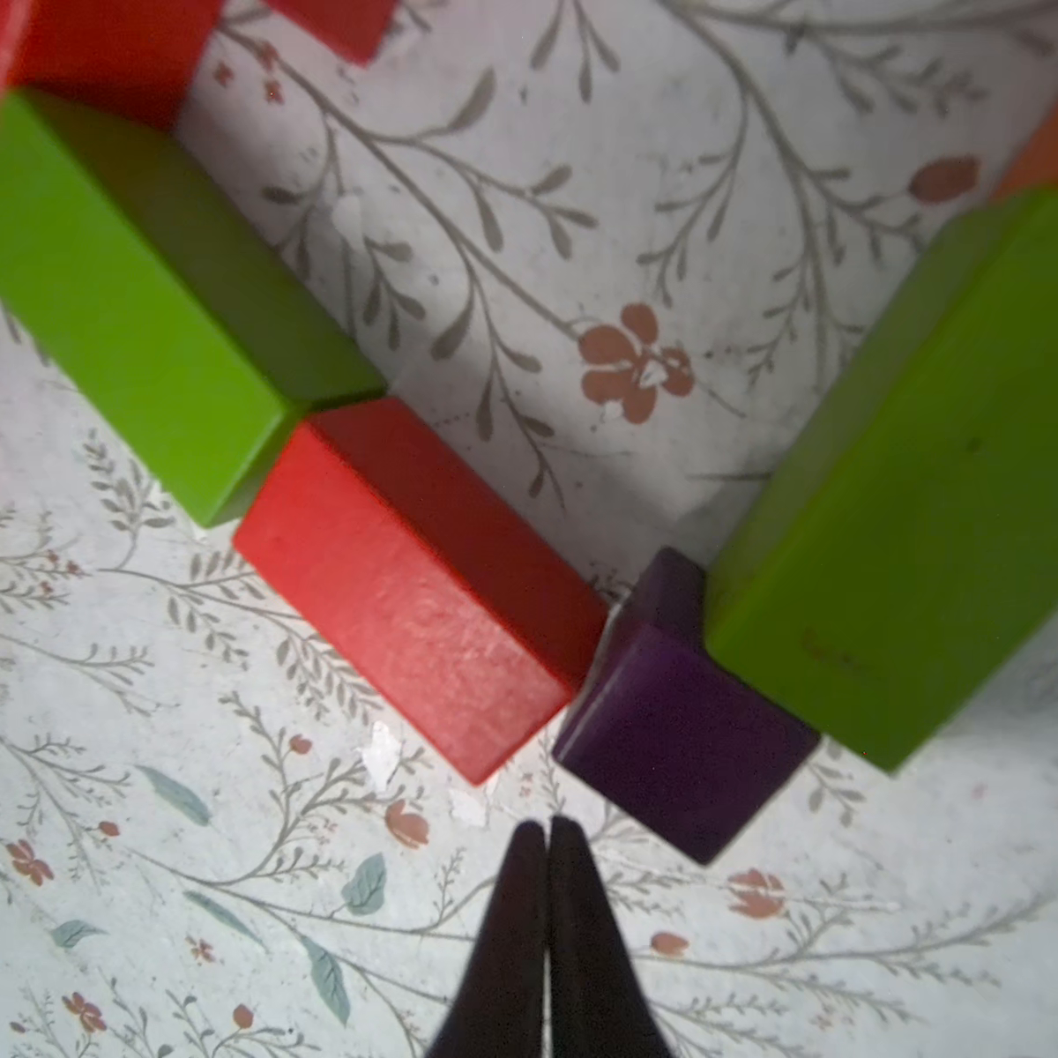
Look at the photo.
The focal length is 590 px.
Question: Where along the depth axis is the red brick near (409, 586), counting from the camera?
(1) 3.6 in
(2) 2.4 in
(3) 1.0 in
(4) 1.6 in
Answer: (1)

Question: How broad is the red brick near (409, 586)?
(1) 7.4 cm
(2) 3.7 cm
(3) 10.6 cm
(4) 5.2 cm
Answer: (2)

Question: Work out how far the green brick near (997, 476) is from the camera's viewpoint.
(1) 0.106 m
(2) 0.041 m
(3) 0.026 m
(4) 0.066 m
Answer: (4)

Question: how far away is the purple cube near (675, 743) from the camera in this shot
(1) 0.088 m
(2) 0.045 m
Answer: (1)

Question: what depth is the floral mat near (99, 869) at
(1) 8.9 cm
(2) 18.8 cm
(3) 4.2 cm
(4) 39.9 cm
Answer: (2)

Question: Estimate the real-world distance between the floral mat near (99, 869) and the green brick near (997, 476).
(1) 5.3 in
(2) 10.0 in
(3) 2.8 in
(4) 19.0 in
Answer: (2)

